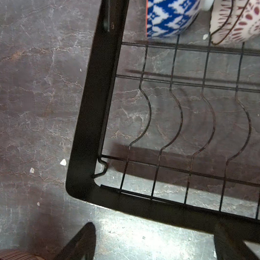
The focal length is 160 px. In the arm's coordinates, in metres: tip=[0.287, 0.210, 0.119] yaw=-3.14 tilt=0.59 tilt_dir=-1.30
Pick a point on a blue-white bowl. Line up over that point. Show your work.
Blue-white bowl: at (171, 16)
Where the gripper would land: (166, 192)
Gap right in the image ≈ 0.011 m
Gap up in the image ≈ 0.150 m
Image right, in the arm's axes = (cos(yaw), sin(yaw)) = (cos(-3.14), sin(-3.14)) = (-1.000, -0.002)
Image up, in the arm's axes = (-sin(yaw), cos(yaw)) = (0.002, -1.000)
Move = gap right × image right + gap up × image up = 0.011 × (-1.000, -0.002) + 0.150 × (0.002, -1.000) = (-0.011, -0.150) m
Target = tip + move = (0.287, 0.210) + (-0.011, -0.150) = (0.276, 0.060) m
Length of the move = √((-0.011)² + (-0.150)²) = 0.150 m
Lined up to begin with (within 0.02 m)? 0.150 ≥ 0.02, so no
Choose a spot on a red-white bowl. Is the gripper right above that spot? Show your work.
Red-white bowl: at (248, 20)
Where the gripper would land: (166, 192)
Gap right in the image ≈ 0.070 m
Gap up in the image ≈ 0.137 m
Image right, in the arm's axes = (cos(yaw), sin(yaw)) = (cos(-3.14), sin(-3.14)) = (-1.000, -0.002)
Image up, in the arm's axes = (-sin(yaw), cos(yaw)) = (0.002, -1.000)
Move = gap right × image right + gap up × image up = 0.070 × (-1.000, -0.002) + 0.137 × (0.002, -1.000) = (-0.070, -0.137) m
Target = tip + move = (0.287, 0.210) + (-0.070, -0.137) = (0.217, 0.073) m
Length of the move = √((-0.070)² + (-0.137)²) = 0.154 m
Lined up (within 0.02 m)? 0.154 ≥ 0.02, so no
